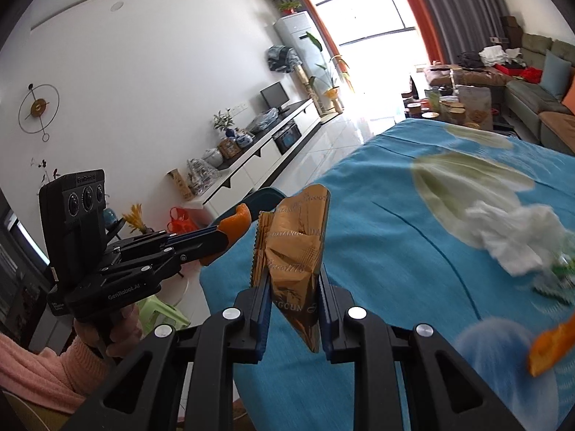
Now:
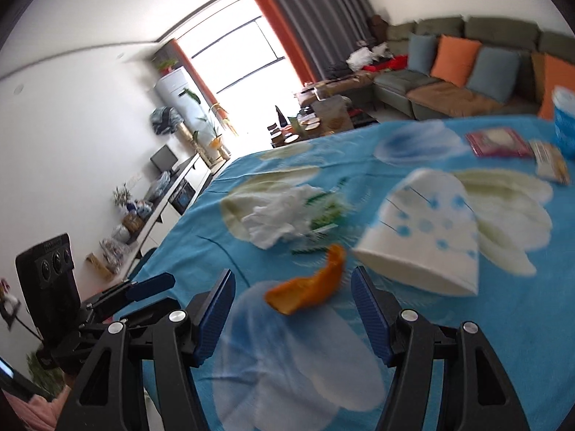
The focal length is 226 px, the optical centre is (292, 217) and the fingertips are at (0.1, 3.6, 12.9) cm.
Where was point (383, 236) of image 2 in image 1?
out of view
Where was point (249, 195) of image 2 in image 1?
[460, 179]
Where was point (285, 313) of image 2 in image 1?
[533, 373]
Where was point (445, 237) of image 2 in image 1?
out of view
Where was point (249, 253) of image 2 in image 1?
[476, 266]
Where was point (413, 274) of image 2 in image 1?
out of view
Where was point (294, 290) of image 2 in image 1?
[550, 349]
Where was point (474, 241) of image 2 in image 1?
out of view
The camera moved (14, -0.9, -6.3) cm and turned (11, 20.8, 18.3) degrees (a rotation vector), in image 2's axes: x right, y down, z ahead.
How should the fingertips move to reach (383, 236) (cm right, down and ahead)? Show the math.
Match in image 1: out of view, so can't triangulate
Estimated depth ≈ 13.8 cm
Right of the camera ≈ 5.9 cm
Down from the camera ≈ 1.3 cm
From the fingertips = (right, down, depth) − fingertips = (5.9, 1.3, 13.8) − (0.1, 3.6, 12.9) = (5.8, -2.3, 0.9) cm
Between the fingers? no
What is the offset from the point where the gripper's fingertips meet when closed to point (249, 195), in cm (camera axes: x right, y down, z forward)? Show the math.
Match in image 1: (460, 179)
Lens distortion: too large to triangulate
Estimated depth ≈ 31.9 cm
Right of the camera = (x − centre x) × depth ÷ focal length = (249 − 292) × 31.9 ÷ 226 = -6.1 cm
Down from the camera = (y − centre y) × depth ÷ focal length = (195 − 217) × 31.9 ÷ 226 = -3.1 cm
From the fingertips = (right, down, depth) − fingertips = (-6.1, -3.1, 31.9) − (0.1, 3.6, 12.9) = (-6.2, -6.7, 19.0) cm
Between the fingers? no
